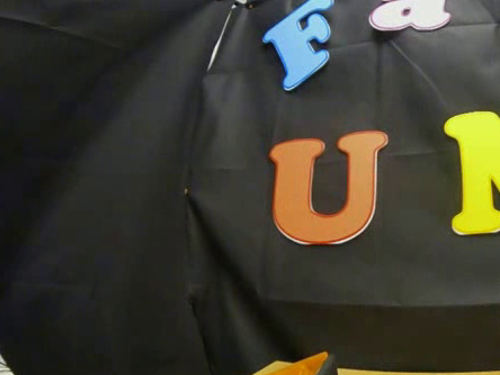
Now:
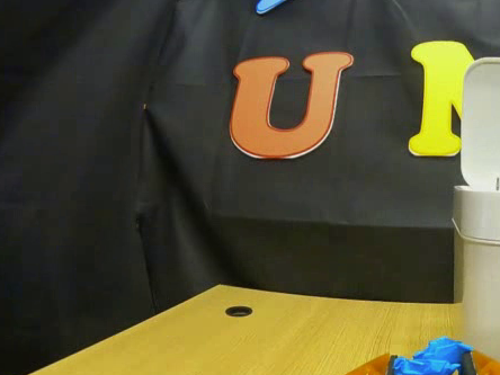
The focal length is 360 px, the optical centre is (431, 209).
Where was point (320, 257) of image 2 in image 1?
[373, 336]
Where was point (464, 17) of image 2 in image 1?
[492, 81]
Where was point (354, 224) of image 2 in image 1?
[405, 304]
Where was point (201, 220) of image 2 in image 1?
[253, 301]
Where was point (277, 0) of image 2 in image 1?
[302, 76]
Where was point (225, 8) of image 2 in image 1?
[252, 83]
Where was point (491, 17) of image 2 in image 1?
out of view
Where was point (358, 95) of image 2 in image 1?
[396, 175]
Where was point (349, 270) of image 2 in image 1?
[403, 348]
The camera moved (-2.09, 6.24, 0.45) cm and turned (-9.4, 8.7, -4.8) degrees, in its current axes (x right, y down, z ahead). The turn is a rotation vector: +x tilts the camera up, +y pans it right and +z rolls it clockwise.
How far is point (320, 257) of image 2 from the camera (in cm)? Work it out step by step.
In image 1: (373, 336)
Lens distortion: too large to triangulate
Depth by eye ≈ 77.3 cm
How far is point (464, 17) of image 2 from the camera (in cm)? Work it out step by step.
In image 1: (492, 81)
Lens distortion: too large to triangulate
Depth by eye ≈ 75.9 cm
